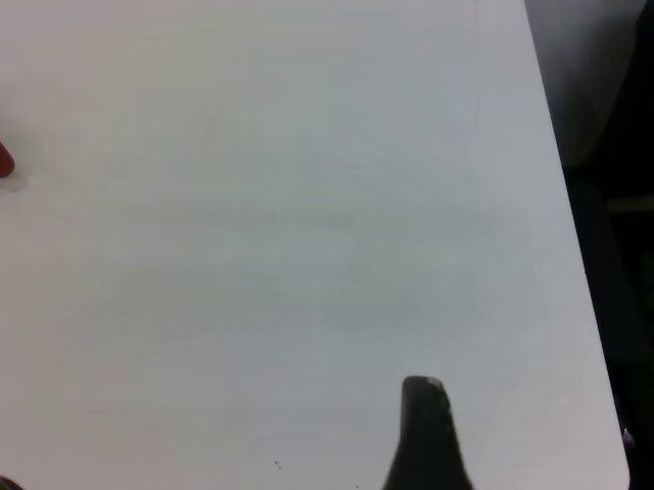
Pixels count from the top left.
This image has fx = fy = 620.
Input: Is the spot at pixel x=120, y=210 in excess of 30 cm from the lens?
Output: yep
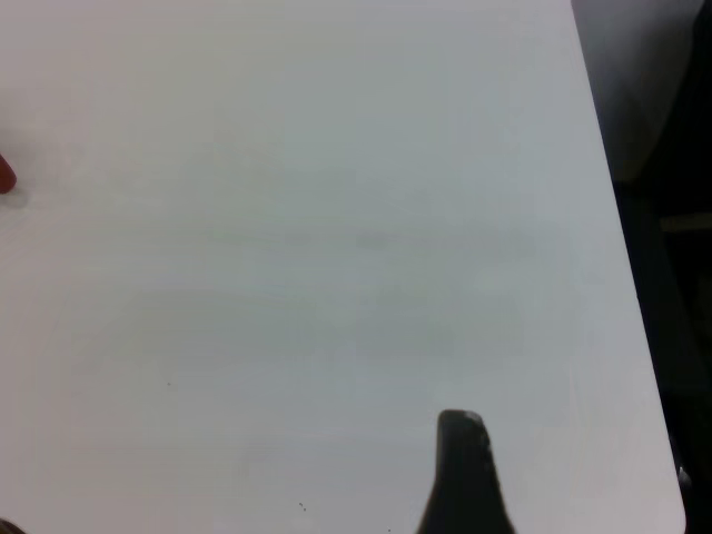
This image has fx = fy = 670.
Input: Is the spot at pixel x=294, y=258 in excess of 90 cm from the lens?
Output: nope
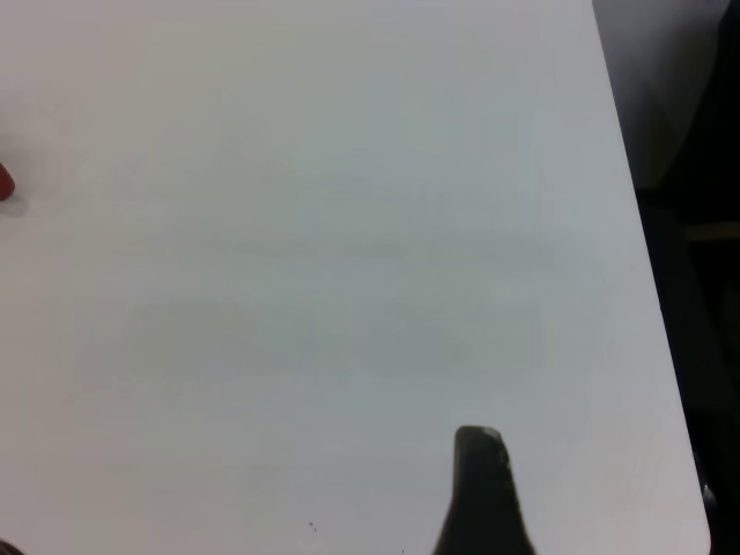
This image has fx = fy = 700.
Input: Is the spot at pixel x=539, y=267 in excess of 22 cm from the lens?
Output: yep
